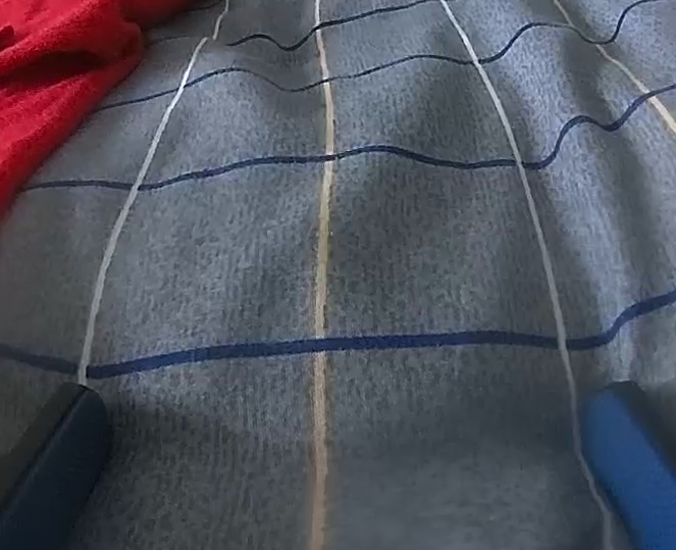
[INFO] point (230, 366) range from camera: 4.3 inches
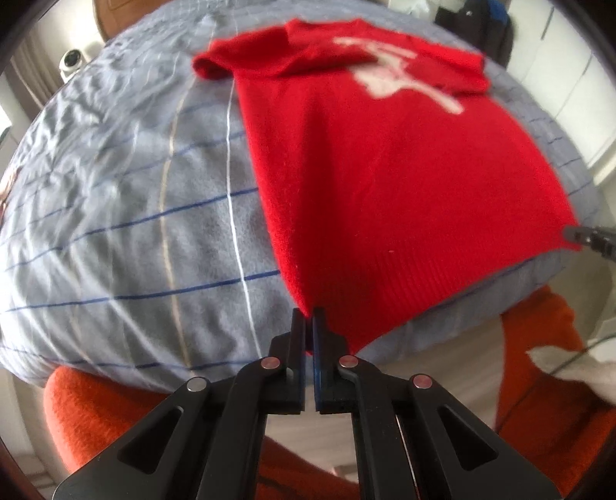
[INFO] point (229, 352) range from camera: 5.2 inches
